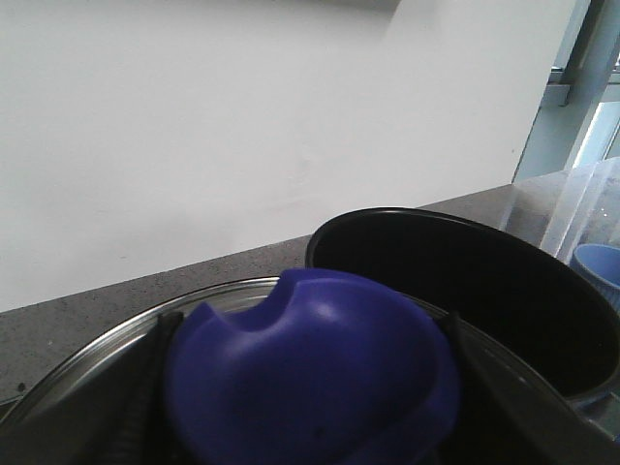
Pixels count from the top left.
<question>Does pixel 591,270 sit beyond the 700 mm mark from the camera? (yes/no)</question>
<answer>no</answer>
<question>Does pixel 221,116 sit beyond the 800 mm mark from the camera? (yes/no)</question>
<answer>no</answer>
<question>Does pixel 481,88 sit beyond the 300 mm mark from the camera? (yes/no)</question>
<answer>yes</answer>
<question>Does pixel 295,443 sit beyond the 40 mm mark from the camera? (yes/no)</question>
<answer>yes</answer>
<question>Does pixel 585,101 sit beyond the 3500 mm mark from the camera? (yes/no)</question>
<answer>no</answer>
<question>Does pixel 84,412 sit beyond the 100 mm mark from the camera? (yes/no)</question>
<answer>no</answer>
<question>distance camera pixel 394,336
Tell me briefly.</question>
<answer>Estimated at 88 mm.</answer>
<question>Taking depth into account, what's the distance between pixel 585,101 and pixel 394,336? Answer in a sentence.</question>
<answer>They're about 1588 mm apart.</answer>
